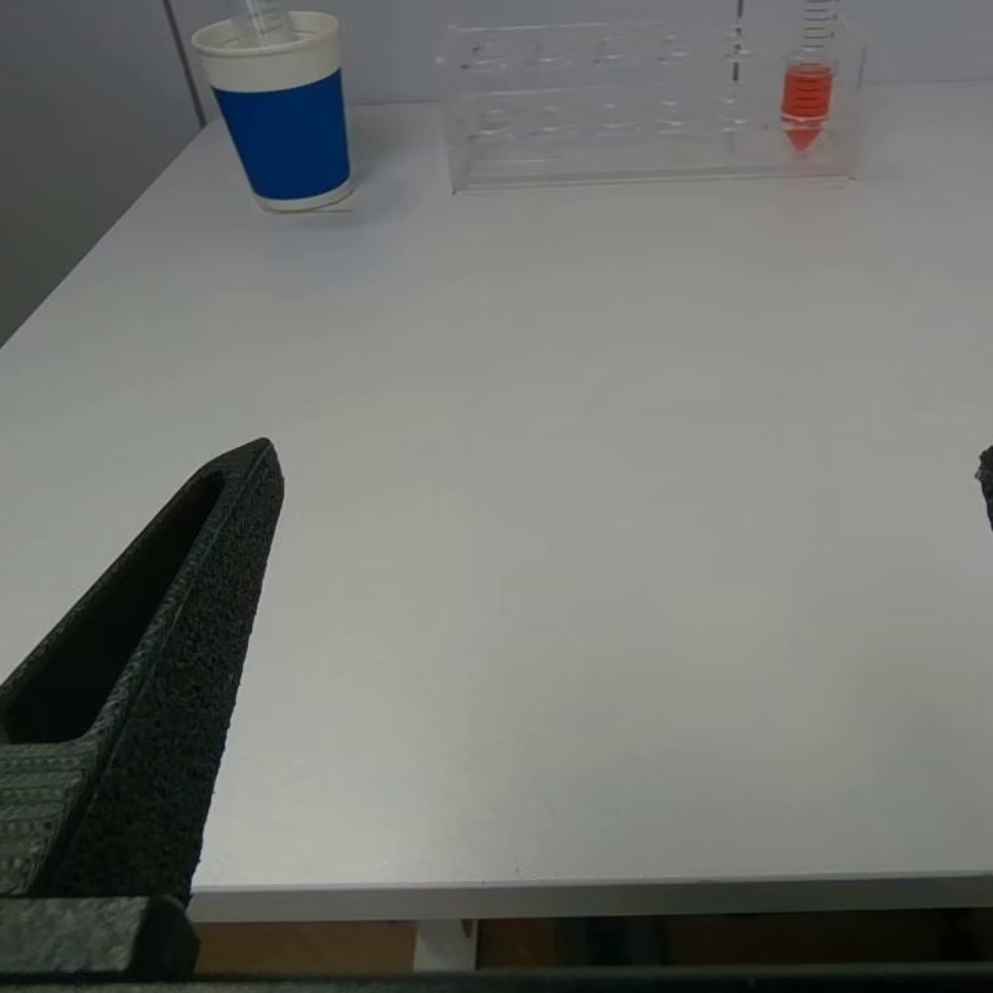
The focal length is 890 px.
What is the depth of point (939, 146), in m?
0.557
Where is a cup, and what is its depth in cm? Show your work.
Pixel: (277, 73)
Opposite edges: (224, 120), (343, 105)
Size in the image = √((343 - 224)² + (120 - 105)²) = 120 px
True size ≈ 6.6 cm
Distance from the camera = focal length × true size / size in the image = 890 × 6.6 / 120 = 49.0 cm
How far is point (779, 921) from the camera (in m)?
0.238
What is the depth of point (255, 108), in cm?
48.2
